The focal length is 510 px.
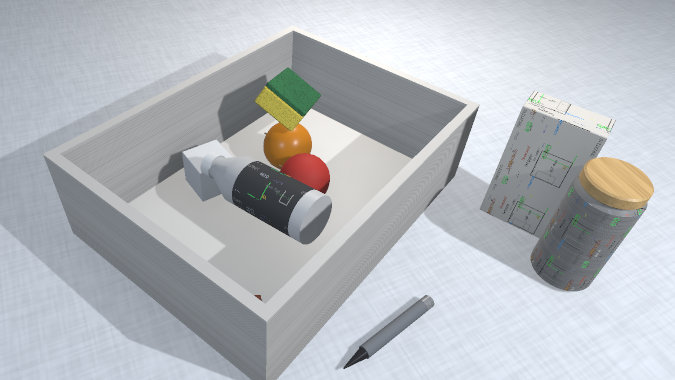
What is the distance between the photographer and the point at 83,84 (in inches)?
31.51

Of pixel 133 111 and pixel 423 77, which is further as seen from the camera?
pixel 423 77

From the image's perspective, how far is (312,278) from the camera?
43.3cm

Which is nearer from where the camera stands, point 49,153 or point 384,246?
point 49,153

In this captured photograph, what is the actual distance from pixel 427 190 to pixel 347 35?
1.604 feet

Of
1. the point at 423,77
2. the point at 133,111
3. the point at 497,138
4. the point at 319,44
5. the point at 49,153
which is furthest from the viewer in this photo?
the point at 423,77

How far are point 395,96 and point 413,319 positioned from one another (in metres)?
0.307

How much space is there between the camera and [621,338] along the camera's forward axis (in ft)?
1.841

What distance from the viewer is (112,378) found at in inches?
18.36

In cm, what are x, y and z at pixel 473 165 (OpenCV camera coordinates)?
(19.5, -3.5, 74.8)

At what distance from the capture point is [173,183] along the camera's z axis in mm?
655

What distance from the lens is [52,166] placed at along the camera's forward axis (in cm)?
50.3

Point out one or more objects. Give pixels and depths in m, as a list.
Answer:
- box (543, 160): 0.593 m
- jar (591, 222): 0.524 m
- bottle (270, 195): 0.530 m
- marker (391, 330): 0.521 m

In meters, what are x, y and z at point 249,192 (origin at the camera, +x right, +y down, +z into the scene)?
(-0.094, 0.003, 0.540)

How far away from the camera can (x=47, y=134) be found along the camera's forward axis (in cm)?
70.4

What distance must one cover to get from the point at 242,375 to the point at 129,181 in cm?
27.5

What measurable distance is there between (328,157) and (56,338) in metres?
0.402

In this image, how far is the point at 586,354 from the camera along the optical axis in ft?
1.779
